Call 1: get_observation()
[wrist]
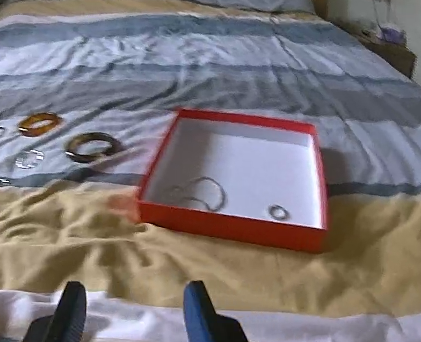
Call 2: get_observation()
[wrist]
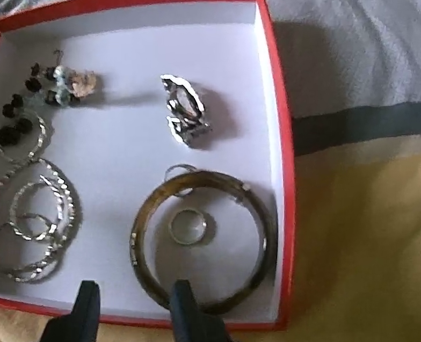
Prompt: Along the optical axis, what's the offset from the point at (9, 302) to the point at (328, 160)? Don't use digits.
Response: two inches

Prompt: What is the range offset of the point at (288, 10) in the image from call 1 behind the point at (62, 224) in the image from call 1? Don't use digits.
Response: forty-five inches

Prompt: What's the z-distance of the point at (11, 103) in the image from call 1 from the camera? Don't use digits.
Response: twenty-three inches

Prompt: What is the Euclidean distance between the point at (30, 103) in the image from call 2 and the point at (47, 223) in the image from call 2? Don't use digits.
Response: four inches

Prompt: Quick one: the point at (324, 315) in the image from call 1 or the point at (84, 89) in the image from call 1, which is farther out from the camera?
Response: the point at (84, 89) in the image from call 1

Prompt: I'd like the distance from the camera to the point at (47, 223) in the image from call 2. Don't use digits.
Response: seven inches

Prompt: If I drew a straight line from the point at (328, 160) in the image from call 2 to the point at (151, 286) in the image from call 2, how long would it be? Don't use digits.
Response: five inches

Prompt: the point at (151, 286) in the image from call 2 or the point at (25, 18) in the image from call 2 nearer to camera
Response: the point at (151, 286) in the image from call 2

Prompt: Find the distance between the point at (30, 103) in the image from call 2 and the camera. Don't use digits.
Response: eight inches

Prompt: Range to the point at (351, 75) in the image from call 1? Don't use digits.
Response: thirty-one inches

